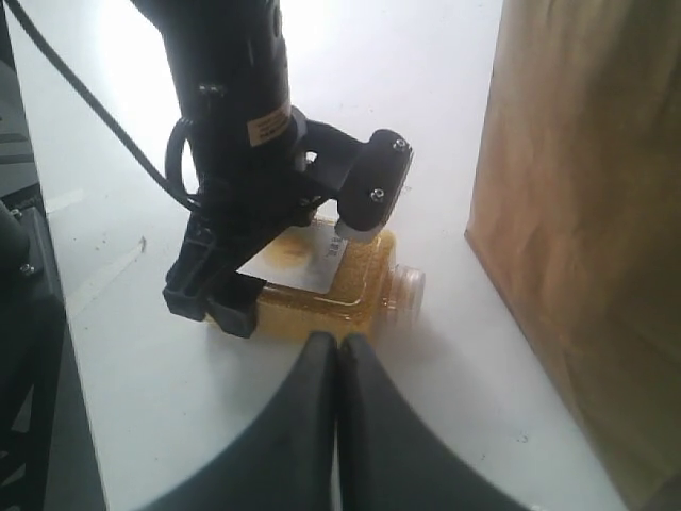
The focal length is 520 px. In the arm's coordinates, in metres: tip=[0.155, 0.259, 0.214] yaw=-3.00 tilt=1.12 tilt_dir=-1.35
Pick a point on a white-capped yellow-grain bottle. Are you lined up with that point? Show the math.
White-capped yellow-grain bottle: at (320, 305)
Spot straight below the gripper: below the image
Error right in the image ≈ -0.030 m
Error up in the image ≈ 0.119 m
Image right, in the arm's axes = (cos(yaw), sin(yaw)) = (cos(-3.00), sin(-3.00)) = (-0.990, -0.141)
Image up, in the arm's axes = (-sin(yaw), cos(yaw)) = (0.141, -0.990)
Move = error right × image right + error up × image up = -0.030 × (-0.990, -0.141) + 0.119 × (0.141, -0.990) = (0.046, -0.114) m
New position = tip + move = (0.155, 0.259) + (0.046, -0.114) = (0.201, 0.145) m
Distance to move = √(0.046² + (-0.114)²) = 0.123 m
Lined up (within 0.02 m)? 0.123 ≥ 0.02, so no
